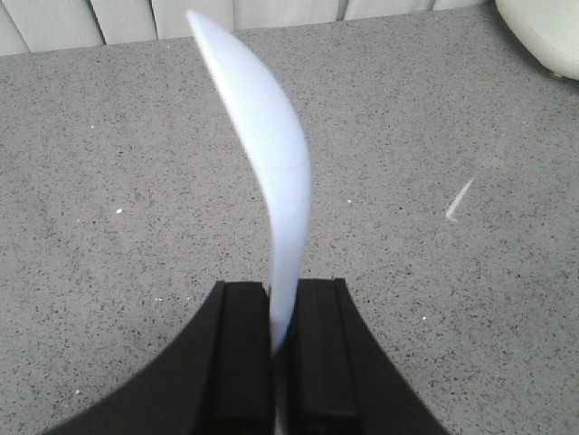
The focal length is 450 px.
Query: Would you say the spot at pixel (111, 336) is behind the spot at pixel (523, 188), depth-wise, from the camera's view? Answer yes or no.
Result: No
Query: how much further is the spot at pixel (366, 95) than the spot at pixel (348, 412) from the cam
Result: The distance from the camera to the spot at pixel (366, 95) exceeds that to the spot at pixel (348, 412) by 44.0 centimetres.
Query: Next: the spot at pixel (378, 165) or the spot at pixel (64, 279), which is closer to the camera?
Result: In this photo, of the spot at pixel (378, 165) and the spot at pixel (64, 279), the one closer to the camera is the spot at pixel (64, 279).
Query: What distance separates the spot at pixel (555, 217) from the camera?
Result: From the lens, the spot at pixel (555, 217) is about 43.3 centimetres away.
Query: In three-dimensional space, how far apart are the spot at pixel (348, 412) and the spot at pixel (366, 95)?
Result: The direct distance between the spot at pixel (348, 412) and the spot at pixel (366, 95) works out to 47.4 centimetres.
